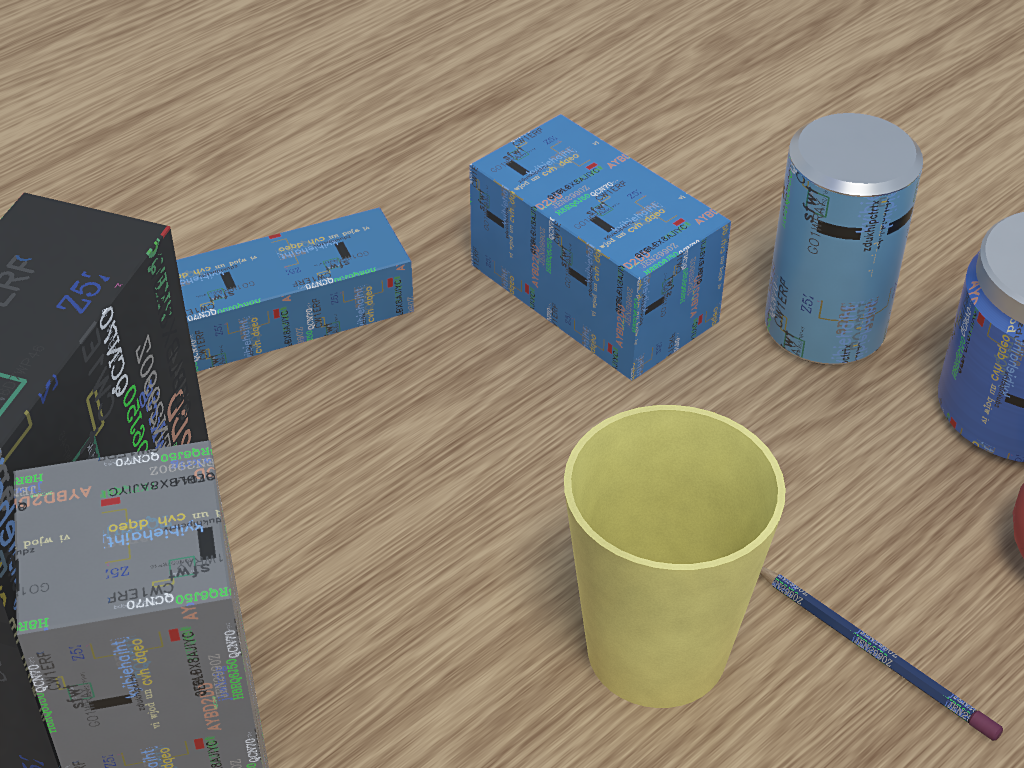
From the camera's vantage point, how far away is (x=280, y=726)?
744 millimetres

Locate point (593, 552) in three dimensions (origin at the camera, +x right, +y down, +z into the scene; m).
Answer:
(0.033, 0.068, 0.680)

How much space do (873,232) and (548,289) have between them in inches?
7.00

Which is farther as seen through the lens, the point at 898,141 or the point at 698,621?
the point at 898,141

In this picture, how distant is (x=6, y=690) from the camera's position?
654 millimetres

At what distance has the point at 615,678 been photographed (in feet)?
2.443

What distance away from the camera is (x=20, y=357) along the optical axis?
24.13 inches

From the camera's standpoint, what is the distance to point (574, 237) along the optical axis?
0.870 m

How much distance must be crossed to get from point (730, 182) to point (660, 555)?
320mm

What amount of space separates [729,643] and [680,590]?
72 mm

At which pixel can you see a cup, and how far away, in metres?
[671,515], 0.760 metres

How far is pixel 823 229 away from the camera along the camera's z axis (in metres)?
0.840

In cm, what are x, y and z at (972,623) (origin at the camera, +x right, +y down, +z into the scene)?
(21.3, 11.1, 78.4)

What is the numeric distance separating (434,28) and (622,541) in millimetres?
493

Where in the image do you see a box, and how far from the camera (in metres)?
[598, 244], 0.864 metres

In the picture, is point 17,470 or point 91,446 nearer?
point 17,470

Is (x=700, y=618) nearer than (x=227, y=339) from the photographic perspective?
Yes

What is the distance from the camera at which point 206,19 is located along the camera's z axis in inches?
44.93

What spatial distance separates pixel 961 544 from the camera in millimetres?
818
